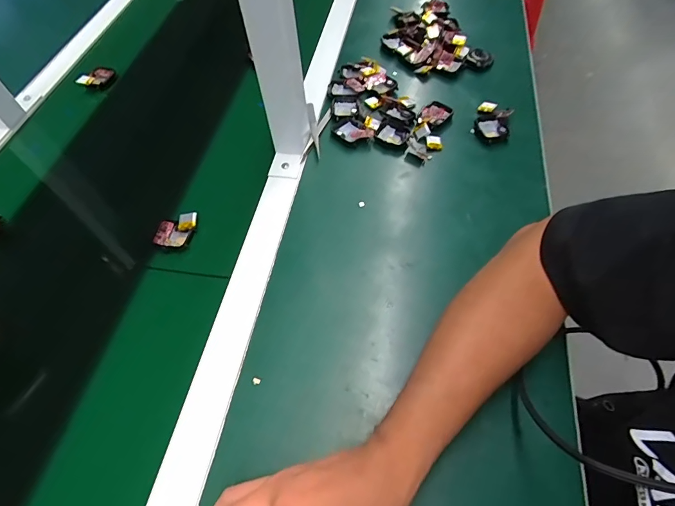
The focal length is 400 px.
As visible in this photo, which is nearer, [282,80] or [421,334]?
[421,334]

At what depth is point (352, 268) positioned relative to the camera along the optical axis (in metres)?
0.424

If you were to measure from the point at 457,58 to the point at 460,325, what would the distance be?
1.458 ft

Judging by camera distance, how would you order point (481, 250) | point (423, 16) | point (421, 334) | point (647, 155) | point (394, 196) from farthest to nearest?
point (647, 155), point (423, 16), point (394, 196), point (481, 250), point (421, 334)

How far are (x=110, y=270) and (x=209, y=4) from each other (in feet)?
2.002

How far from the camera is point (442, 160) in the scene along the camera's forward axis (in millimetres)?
498

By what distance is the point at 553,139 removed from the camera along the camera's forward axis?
1420mm

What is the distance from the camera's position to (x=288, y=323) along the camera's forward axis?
392 mm

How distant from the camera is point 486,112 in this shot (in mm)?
527

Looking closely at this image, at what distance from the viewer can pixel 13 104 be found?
561 millimetres

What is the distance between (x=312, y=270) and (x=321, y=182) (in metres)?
0.124

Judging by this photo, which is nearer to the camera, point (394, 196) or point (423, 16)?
point (394, 196)

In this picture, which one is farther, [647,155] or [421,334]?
[647,155]

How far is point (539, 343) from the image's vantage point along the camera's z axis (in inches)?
12.73

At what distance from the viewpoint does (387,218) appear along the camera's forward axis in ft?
1.500

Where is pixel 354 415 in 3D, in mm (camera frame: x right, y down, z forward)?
(15, 143, 350)

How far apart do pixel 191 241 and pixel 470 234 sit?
315mm

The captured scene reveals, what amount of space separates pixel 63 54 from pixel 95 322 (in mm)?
573

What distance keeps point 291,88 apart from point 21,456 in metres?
0.881

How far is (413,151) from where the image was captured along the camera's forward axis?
511mm

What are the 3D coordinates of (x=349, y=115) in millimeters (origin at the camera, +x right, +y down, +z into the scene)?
(16, -188, 541)

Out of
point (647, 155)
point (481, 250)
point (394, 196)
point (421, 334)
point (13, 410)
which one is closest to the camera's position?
point (421, 334)

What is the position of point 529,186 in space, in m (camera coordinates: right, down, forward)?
(0.231, -0.080, 0.479)
